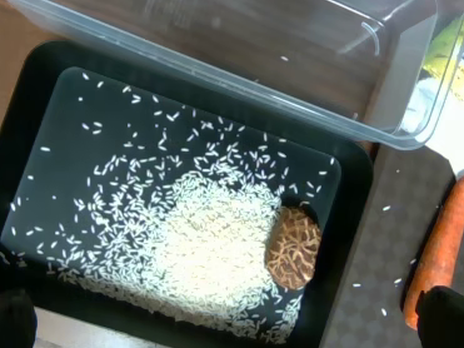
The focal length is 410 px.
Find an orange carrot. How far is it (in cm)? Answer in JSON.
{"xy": [440, 252], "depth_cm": 33.3}
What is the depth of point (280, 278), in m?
0.321
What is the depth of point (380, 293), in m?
0.346
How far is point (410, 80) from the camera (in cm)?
29.3
